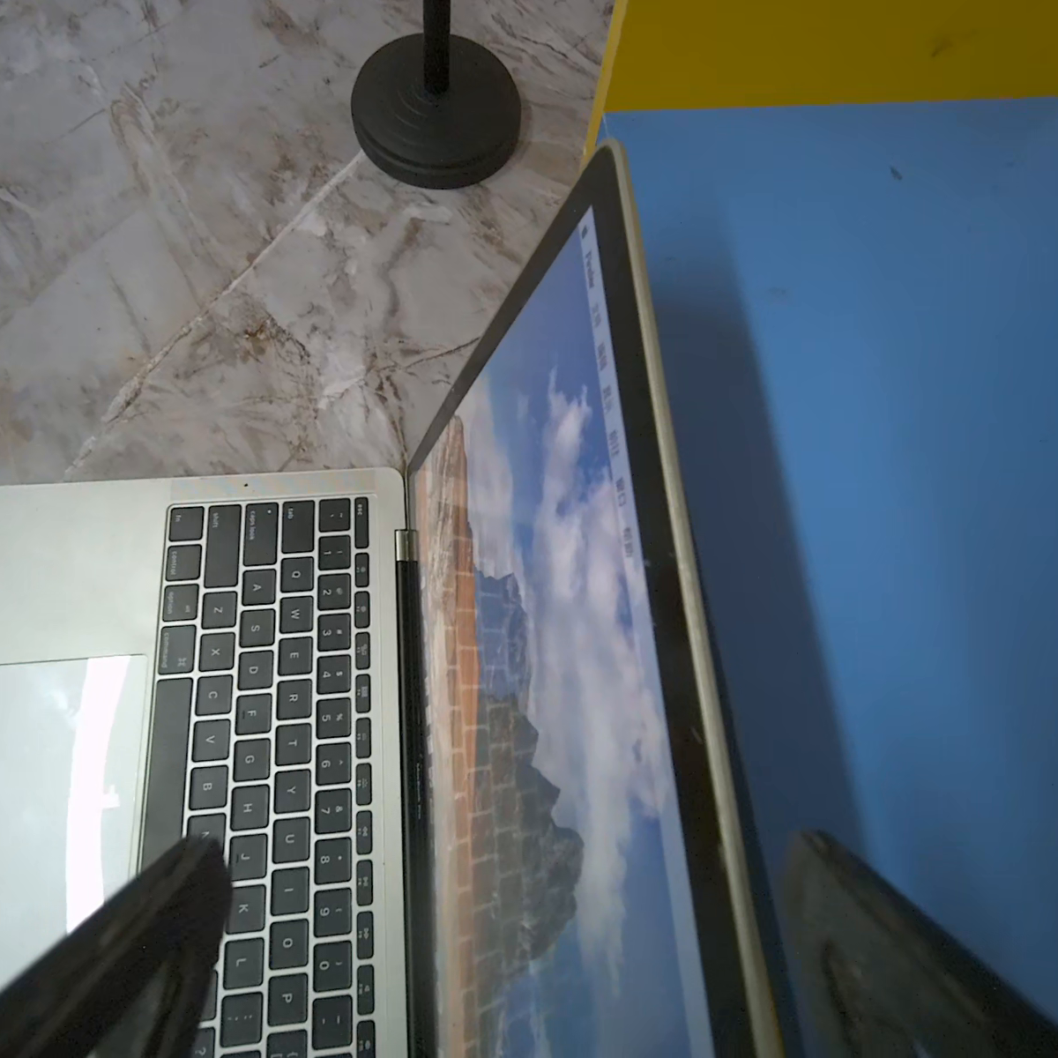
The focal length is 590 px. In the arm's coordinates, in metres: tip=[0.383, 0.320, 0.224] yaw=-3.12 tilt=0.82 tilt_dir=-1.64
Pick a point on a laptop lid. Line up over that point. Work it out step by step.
Laptop lid: at (581, 905)
Spot straight below the gripper: (478, 809)
Error right in the image: about 0.021 m
Error up in the image: about -0.014 m
Image right, in the arm's axes = (cos(yaw), sin(yaw)) = (cos(-3.12), sin(-3.12)) = (-1.000, -0.022)
Image up, in the arm's axes = (-sin(yaw), cos(yaw)) = (0.022, -1.000)
Move = error right * image right + error up * image up = 0.021 * (-1.000, -0.022) + (-0.014) * (0.022, -1.000) = (-0.021, 0.014) m
New position = tip + move = (0.383, 0.320) + (-0.021, 0.014) = (0.362, 0.334) m
Distance to move = sqrt((-0.021)^2 + 0.014^2) = 0.025 m
Lined up before the move (within 0.02 m)? 0.025 >= 0.02, so no
